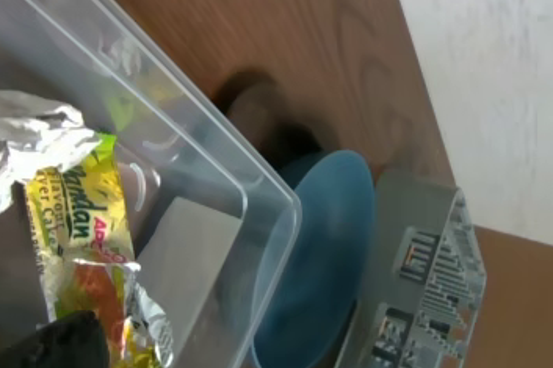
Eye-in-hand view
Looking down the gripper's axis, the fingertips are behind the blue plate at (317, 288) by 32.8 centimetres.
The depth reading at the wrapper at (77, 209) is 24.0 centimetres.
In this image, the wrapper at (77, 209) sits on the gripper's left.
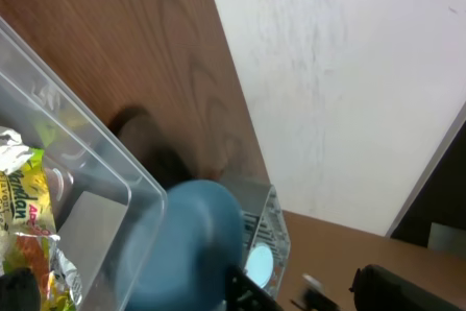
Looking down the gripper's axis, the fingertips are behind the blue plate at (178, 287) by 26.7 centimetres.
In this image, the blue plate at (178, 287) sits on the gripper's left.
